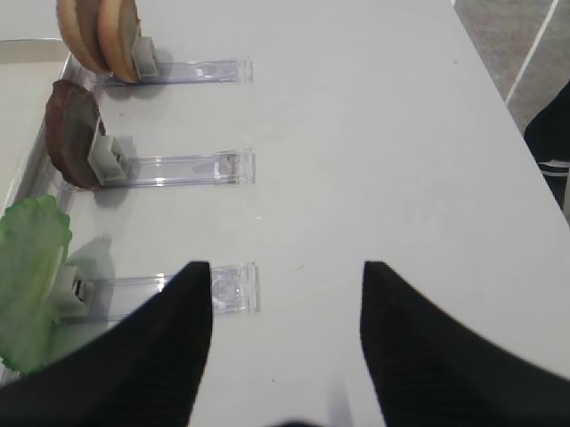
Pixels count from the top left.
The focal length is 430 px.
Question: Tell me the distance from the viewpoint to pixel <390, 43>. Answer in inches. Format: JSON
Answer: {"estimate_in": 21.0}

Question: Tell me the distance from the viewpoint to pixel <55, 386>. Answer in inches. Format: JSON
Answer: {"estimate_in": 2.4}

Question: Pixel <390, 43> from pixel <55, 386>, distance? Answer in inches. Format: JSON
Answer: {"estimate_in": 21.4}

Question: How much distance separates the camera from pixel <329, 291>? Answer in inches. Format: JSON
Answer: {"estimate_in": 13.4}

